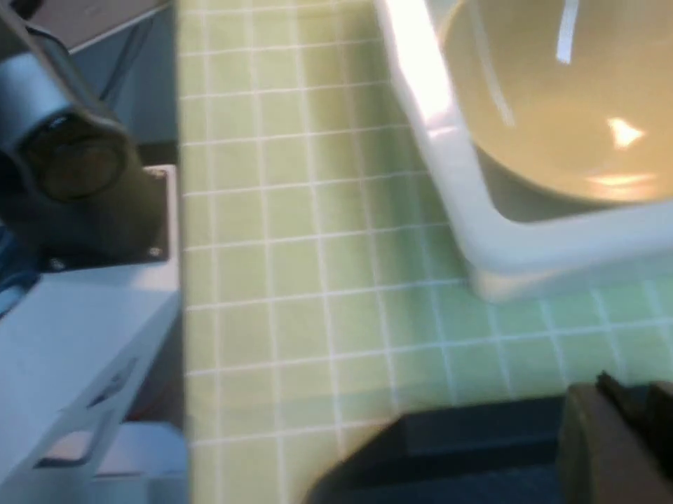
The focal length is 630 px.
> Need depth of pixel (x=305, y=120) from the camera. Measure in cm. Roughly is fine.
About 54 centimeters
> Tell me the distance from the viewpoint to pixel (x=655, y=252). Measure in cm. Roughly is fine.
About 32 centimeters
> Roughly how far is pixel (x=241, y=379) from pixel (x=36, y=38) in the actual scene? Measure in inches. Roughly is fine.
About 9 inches
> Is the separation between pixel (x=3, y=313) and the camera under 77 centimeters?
Yep
